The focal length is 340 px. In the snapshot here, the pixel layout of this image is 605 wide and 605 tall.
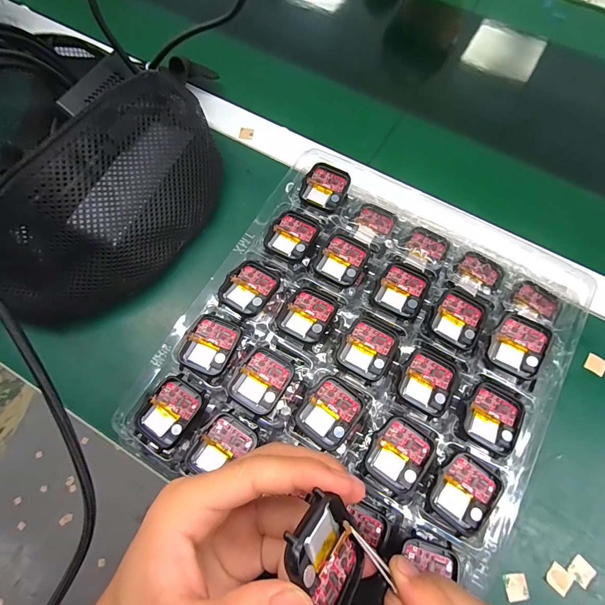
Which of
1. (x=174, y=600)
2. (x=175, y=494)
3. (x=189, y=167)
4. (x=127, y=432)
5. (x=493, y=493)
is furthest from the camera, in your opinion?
(x=189, y=167)

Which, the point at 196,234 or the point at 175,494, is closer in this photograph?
the point at 175,494

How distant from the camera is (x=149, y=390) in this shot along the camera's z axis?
0.25 m

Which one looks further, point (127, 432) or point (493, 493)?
point (127, 432)

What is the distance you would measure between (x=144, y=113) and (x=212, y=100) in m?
0.13

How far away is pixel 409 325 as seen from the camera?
0.27m

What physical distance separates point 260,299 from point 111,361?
0.470 feet

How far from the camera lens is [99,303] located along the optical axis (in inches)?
11.40

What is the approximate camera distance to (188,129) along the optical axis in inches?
12.08

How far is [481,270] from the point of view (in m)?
0.29

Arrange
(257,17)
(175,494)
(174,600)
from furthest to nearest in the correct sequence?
(257,17)
(175,494)
(174,600)

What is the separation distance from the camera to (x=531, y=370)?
0.24 meters

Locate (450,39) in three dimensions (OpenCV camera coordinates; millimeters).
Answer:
(410, -728, 974)

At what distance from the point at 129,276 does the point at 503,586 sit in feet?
1.20

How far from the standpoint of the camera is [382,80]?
1.09 meters

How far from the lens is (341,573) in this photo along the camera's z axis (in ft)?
0.48

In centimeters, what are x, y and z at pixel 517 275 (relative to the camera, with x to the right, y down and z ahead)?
(17.9, -2.2, 28.4)

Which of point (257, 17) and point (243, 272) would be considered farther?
point (257, 17)

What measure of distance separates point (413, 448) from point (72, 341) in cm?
27.9

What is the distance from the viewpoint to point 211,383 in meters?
0.25

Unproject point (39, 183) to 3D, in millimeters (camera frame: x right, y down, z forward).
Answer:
(-178, -80, 240)

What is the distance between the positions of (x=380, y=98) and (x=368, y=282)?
3.499 feet

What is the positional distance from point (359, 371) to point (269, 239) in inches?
5.19
